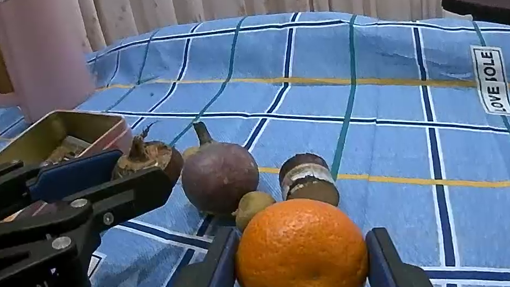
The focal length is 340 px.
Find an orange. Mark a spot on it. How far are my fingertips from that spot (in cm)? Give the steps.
Where the fingertips would meet: at (302, 241), depth ~ 12.9 cm
Orange: at (301, 262), depth ~ 10.0 cm
Forward = object depth - fingertip depth = 10.0 - 12.9 = -2.9 cm
Right of the fingertips ~ 0.0 cm
Down from the fingertips ~ -0.1 cm
Distance = sqrt(forward**2 + right**2 + down**2) = sqrt((-2.9)**2 + 0.0**2 + (-0.1)**2) = 2.9 cm
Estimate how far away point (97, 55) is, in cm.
52.9
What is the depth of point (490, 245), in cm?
16.9
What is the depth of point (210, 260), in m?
0.096
